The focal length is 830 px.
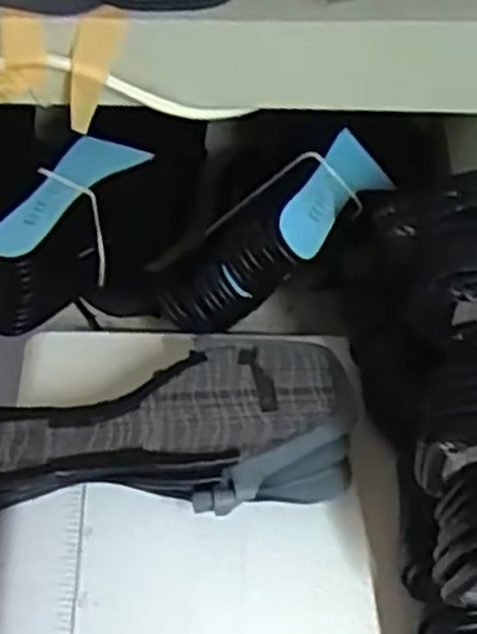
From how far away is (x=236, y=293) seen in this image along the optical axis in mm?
641

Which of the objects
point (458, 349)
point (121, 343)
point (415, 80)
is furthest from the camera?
point (121, 343)

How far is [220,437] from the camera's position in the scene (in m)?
0.533

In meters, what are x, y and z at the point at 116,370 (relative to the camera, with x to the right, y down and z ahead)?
(-0.096, 0.042, 0.650)

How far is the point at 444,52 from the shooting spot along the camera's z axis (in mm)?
549

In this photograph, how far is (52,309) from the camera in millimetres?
738

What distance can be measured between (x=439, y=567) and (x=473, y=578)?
0.096 feet

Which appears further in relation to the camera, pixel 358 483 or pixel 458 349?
pixel 358 483

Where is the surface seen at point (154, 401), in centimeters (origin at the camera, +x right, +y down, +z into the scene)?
(-5.6, 5.6, 54.9)

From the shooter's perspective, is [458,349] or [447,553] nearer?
[447,553]

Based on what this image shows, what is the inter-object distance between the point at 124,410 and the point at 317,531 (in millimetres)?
150

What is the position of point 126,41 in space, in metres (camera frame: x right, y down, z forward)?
(-0.072, -0.172, 0.547)

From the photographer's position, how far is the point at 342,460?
55.9 cm

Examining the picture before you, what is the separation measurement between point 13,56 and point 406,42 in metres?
0.247

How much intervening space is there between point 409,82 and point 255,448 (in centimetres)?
25.1

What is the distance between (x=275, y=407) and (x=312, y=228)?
13.8cm

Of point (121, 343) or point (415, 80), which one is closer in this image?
point (415, 80)

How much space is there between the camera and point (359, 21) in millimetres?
538

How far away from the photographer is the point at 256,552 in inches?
21.05

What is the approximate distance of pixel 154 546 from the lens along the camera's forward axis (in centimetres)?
54.0

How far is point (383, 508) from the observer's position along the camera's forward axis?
580 mm

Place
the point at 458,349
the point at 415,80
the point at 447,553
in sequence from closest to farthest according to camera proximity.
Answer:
the point at 447,553 → the point at 458,349 → the point at 415,80

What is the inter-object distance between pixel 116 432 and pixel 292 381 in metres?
0.125
